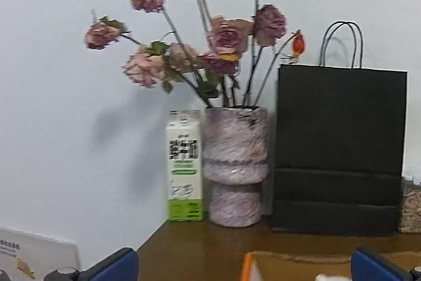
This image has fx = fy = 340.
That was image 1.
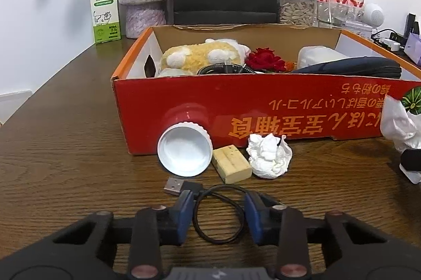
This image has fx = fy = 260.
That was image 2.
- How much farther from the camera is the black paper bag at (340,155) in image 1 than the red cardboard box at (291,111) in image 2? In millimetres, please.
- 423 mm
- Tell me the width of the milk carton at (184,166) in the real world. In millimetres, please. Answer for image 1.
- 72 mm
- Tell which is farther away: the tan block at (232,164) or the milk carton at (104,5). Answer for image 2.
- The milk carton
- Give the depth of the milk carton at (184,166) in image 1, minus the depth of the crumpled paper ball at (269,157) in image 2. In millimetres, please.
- 497 mm
